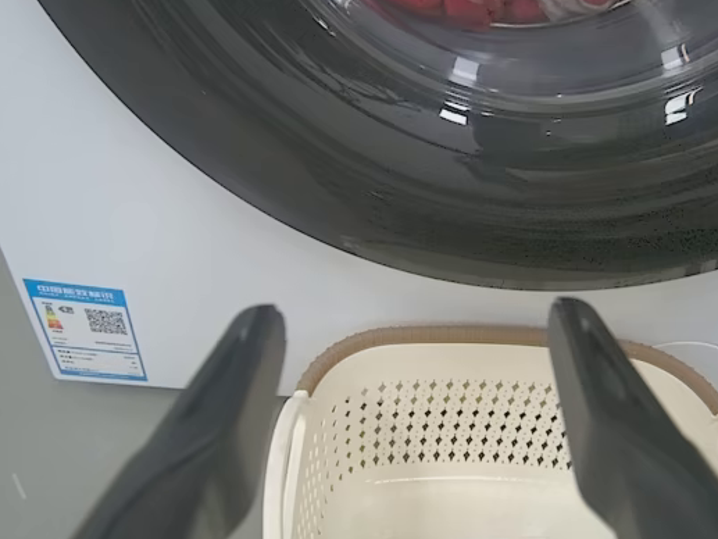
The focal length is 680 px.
Query: Given 8 inches, is the washing machine door at pixel (175, 67) nearer the camera than that? Yes or no?
Result: No
Query: Given 9 inches, is the point at (120, 68) nearer the camera than that? Yes or no?
Result: No
Query: Given 40 inches, is the small blue label at pixel (85, 331) nearer the camera than that? Yes or no?
Result: Yes
